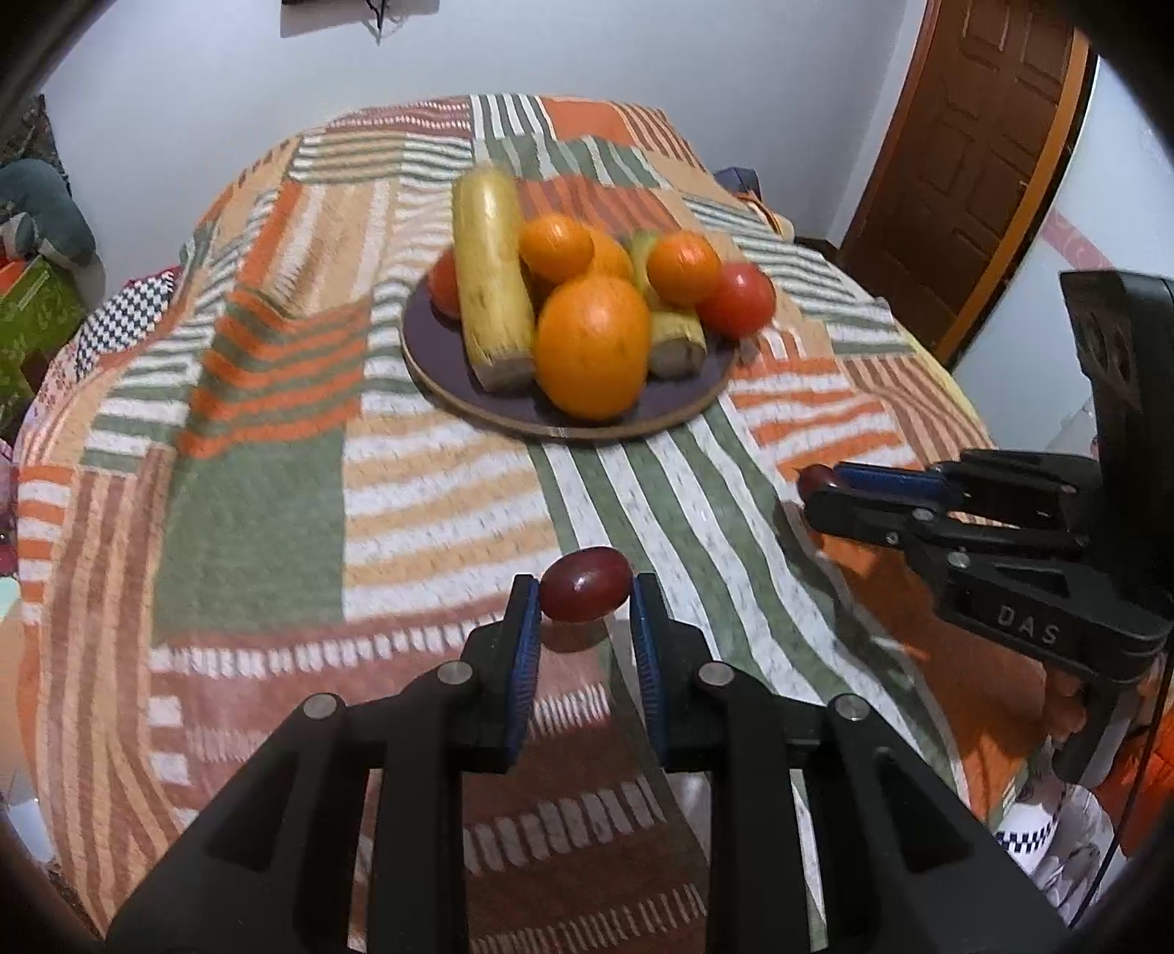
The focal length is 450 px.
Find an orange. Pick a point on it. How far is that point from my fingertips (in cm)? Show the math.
Where the fingertips would meet: at (587, 591), depth ≈ 13.1 cm
Orange: at (593, 339), depth ≈ 16.7 cm
Ahead = object depth - fingertip depth = 16.7 - 13.1 = 3.6 cm
Right of the fingertips ≈ 0.2 cm
Down from the fingertips ≈ -8.6 cm
Straight-line distance = √(ahead² + right² + down²) = √(3.6² + 0.2² + (-8.6)²) = 9.3 cm
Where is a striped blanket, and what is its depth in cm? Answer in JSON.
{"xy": [254, 521], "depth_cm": 15.4}
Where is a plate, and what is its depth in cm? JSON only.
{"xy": [434, 346], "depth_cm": 21.7}
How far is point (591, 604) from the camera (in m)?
0.112
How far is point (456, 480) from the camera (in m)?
0.180
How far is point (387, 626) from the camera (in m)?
0.139
